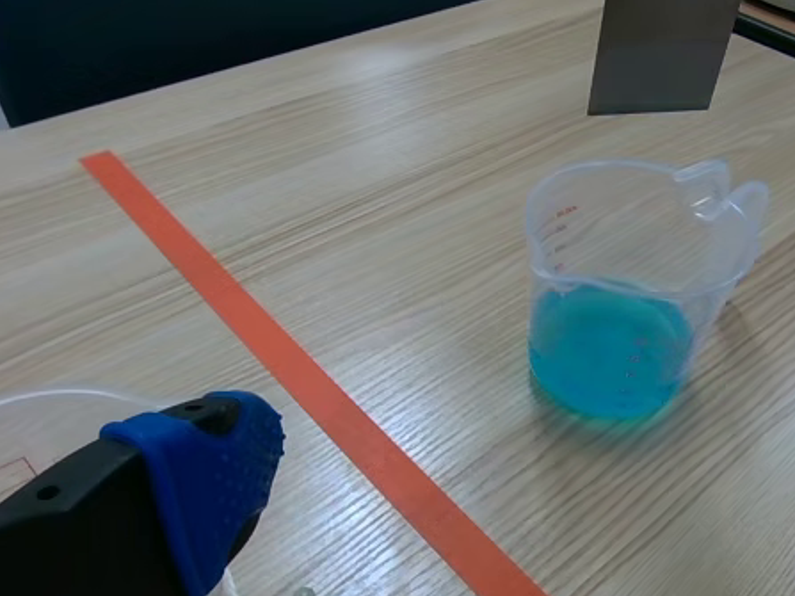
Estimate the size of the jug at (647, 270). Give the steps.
True size ≈ 11.2 cm
Edge pixels: (647, 162), (647, 413)
Size in pixels = 413 − 162 = 251 px
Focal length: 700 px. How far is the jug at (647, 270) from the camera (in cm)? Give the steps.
Depth = focal length × true size / size in pixels = 700 × 11.2 / 251 = 31.2 cm
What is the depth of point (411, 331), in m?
0.355
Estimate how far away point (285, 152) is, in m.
0.459
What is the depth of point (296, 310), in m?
0.361
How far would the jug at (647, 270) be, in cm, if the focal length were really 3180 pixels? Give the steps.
Depth = focal length × true size / size in pixels = 3180 × 11.2 / 251 = 141.9 cm
